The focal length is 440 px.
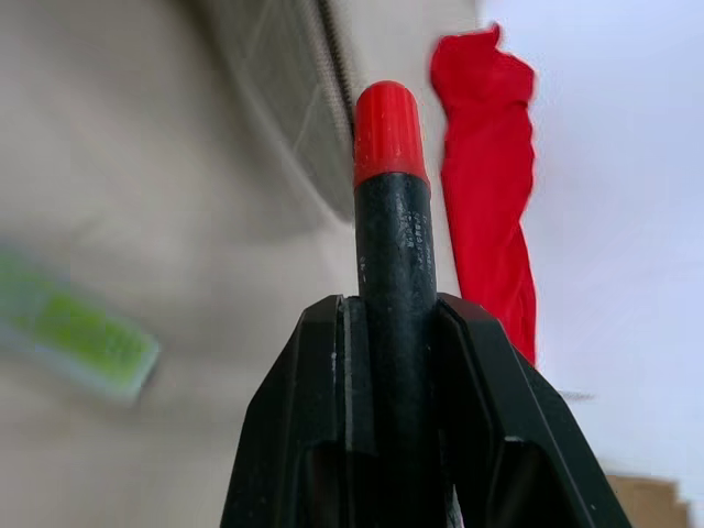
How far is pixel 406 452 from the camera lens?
69mm

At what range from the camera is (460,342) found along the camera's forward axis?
2.72 inches

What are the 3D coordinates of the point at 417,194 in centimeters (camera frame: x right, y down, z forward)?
(1.6, -1.6, 9.8)

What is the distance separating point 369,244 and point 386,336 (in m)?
0.022

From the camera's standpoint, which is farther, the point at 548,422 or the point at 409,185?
the point at 409,185

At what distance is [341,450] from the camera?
0.058m

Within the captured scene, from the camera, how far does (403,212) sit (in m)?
0.092

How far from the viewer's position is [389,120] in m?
0.104

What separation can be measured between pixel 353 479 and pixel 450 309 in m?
0.035

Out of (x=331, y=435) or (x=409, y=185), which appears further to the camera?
(x=409, y=185)

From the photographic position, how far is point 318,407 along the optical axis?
2.32 inches

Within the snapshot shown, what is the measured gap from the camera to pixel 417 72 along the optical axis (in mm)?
458

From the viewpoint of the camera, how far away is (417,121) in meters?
0.112

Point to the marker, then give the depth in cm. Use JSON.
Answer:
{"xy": [393, 210], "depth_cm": 9.2}

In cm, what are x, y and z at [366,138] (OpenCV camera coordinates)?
(0.5, -3.0, 10.4)

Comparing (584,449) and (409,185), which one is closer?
(584,449)

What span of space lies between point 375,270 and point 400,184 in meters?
0.022

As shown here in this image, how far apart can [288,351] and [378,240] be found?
1.24 inches
